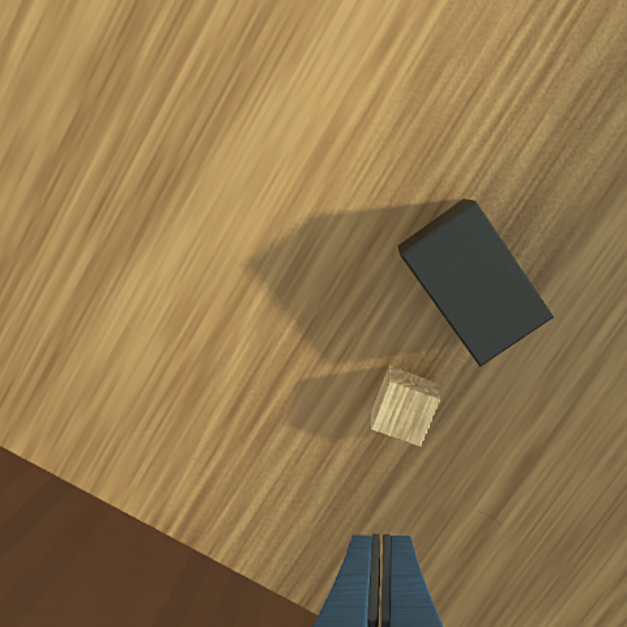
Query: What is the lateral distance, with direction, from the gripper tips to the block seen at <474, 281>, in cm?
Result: I'd say 3.9cm right.
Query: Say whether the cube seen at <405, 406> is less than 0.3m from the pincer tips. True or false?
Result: True.
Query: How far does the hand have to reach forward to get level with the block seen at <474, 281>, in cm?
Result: 12.0cm.
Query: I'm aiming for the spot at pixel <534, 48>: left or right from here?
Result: My answer: right.
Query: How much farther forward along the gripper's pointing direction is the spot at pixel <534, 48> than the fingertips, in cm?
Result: 16.4cm along the approach axis.
